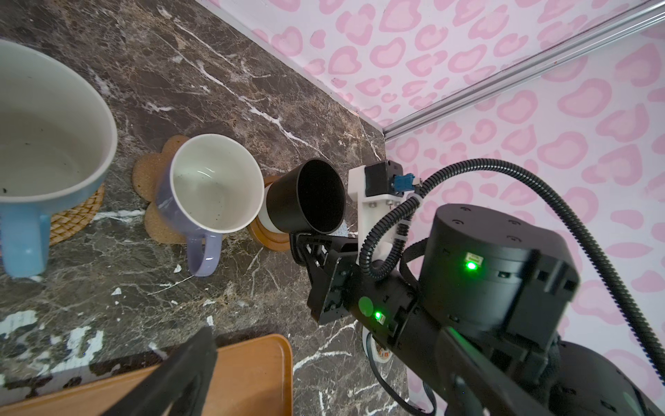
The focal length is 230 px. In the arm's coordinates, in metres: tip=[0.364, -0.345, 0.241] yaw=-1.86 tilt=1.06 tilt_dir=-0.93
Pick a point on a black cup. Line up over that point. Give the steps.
Black cup: pixel (317, 204)
Where the gripper would land: (159, 308)
Offset right in the image ≈ 0.156 m
Offset up in the image ≈ 0.127 m
Image right, in the arm's axes = (cos(yaw), sin(yaw)) = (cos(-1.86), sin(-1.86)) = (-0.285, -0.958)
Image up, in the arm's axes = (-sin(yaw), cos(yaw)) = (0.958, -0.285)
Move = offset right × image right + offset up × image up = 0.156 × (-0.285, -0.958) + 0.127 × (0.958, -0.285) = (0.077, -0.186) m
New position = tip + move = (0.364, -0.345) + (0.077, -0.186) = (0.441, -0.531) m
Length of the move = √(0.077² + (-0.186)²) = 0.201 m
Lined up before moving (within 0.02 m)? 0.201 ≥ 0.02, so no
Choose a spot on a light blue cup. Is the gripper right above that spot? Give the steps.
Light blue cup: pixel (59, 133)
Where the gripper would land: (159, 308)
Offset right in the image ≈ -0.102 m
Offset up in the image ≈ 0.137 m
Image right, in the arm's axes = (cos(yaw), sin(yaw)) = (cos(-1.86), sin(-1.86)) = (-0.285, -0.958)
Image up, in the arm's axes = (-sin(yaw), cos(yaw)) = (0.958, -0.285)
Move = offset right × image right + offset up × image up = -0.102 × (-0.285, -0.958) + 0.137 × (0.958, -0.285) = (0.160, 0.059) m
New position = tip + move = (0.364, -0.345) + (0.160, 0.059) = (0.524, -0.286) m
Length of the move = √(0.160² + 0.059²) = 0.171 m
Lined up (within 0.02 m)? 0.171 ≥ 0.02, so no
